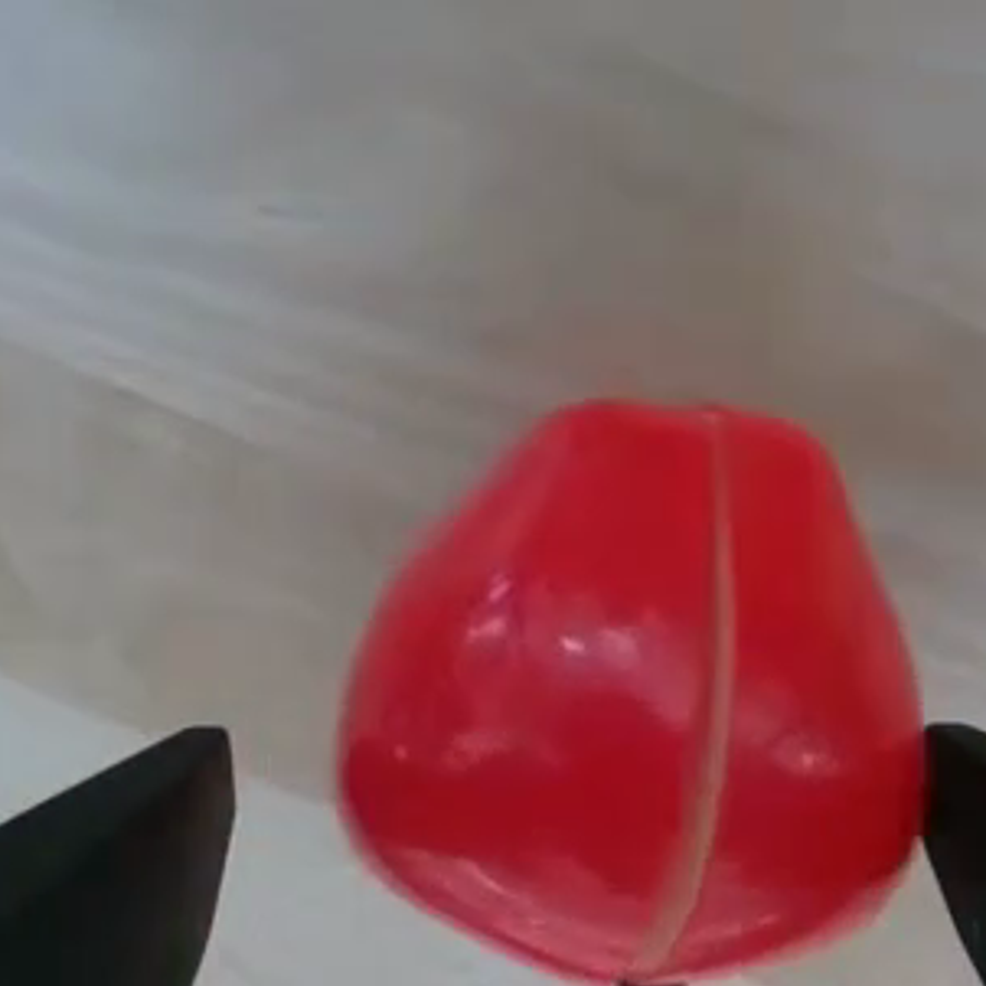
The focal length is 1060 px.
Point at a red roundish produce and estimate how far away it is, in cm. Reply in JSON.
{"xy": [628, 736], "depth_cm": 9.1}
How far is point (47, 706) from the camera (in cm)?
15.4
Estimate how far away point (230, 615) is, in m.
0.14
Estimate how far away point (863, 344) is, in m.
0.12
